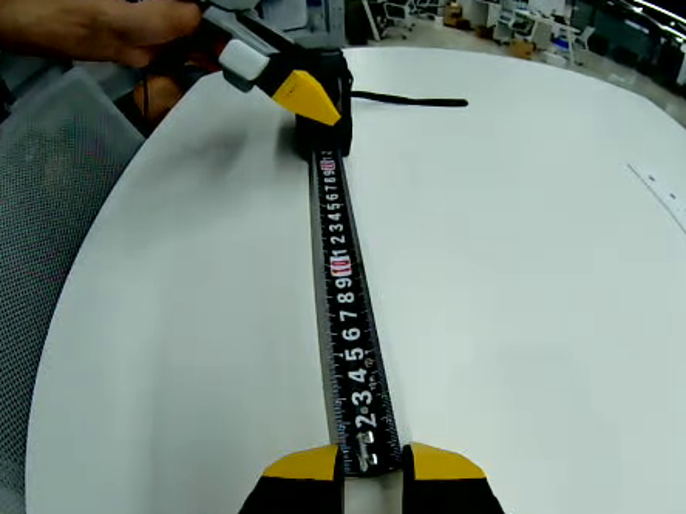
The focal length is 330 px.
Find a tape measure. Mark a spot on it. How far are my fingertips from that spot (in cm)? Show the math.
Where the fingertips would meet: pixel (385, 435), depth ≈ 12.5 cm
Tape measure: pixel (368, 443), depth ≈ 11.2 cm
Ahead = object depth − fingertip depth = 11.2 − 12.5 = -1.3 cm
Right of the fingertips ≈ -0.7 cm
Down from the fingertips ≈ -0.3 cm
Distance = √(ahead² + right² + down²) = √((-1.3)² + (-0.7)² + (-0.3)²) = 1.5 cm
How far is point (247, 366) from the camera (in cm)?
14.9
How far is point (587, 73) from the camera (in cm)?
288.8
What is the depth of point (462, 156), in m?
0.26
